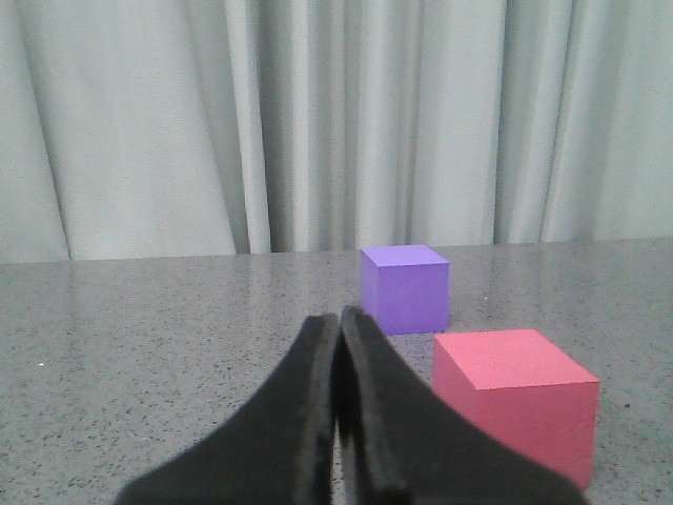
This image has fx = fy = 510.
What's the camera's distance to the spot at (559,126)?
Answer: approximately 70.1 cm
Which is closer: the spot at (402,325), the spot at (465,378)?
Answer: the spot at (465,378)
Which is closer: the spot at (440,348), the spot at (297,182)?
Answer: the spot at (440,348)
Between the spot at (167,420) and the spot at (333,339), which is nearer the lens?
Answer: the spot at (333,339)
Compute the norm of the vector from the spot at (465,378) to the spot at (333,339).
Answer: approximately 15.9 cm
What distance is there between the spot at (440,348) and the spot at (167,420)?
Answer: approximately 16.7 cm
